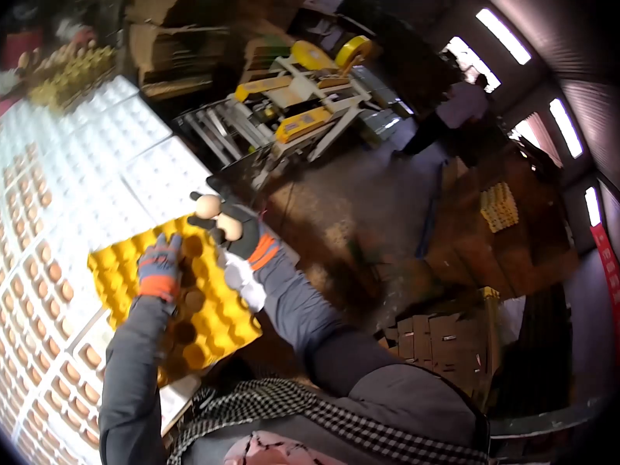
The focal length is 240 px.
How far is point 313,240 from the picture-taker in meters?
1.626

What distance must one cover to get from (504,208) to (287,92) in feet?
6.304

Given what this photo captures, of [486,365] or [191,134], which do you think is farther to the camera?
[486,365]

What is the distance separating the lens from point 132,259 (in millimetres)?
383

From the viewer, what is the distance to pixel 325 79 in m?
0.960

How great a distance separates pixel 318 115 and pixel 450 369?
1534 millimetres

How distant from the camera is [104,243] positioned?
37.8cm

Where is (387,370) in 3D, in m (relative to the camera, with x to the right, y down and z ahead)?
(0.088, 0.155, 0.224)

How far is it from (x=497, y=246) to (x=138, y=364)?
7.446ft

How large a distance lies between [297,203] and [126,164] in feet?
4.335

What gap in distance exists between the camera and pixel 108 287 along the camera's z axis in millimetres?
328

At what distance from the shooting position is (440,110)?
7.349 ft

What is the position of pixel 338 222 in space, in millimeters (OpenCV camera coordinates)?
(221, -77, 1806)

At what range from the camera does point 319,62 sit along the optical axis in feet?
3.345

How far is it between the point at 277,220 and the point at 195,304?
1086 millimetres

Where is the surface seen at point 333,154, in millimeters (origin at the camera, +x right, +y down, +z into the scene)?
(200, -655, 1917)

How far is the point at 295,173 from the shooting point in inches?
70.86

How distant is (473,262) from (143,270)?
83.36 inches

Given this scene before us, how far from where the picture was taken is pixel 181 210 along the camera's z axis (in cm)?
49.6
